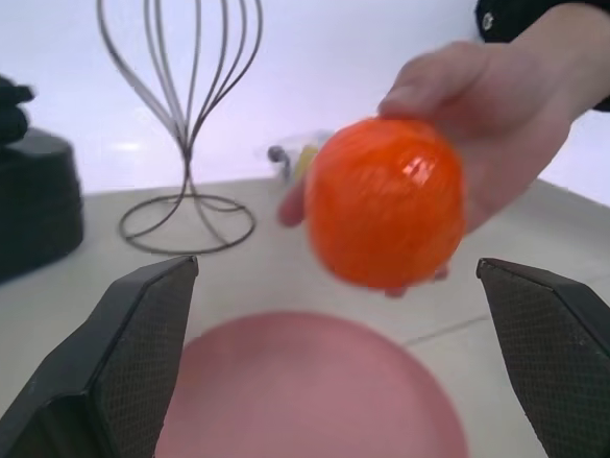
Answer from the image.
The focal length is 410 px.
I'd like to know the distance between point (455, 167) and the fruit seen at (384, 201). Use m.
Estimated: 0.027 m.
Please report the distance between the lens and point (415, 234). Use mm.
127 mm, roughly.
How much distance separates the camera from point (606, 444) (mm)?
61 mm from the camera.
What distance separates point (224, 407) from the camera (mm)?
261 mm.
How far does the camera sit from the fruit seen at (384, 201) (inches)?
Depth: 4.9 in.
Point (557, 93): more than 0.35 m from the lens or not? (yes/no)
No.
